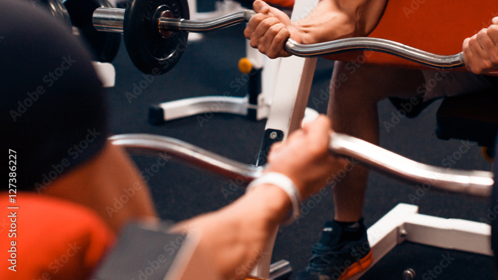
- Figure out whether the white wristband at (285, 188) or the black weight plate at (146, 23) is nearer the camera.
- The white wristband
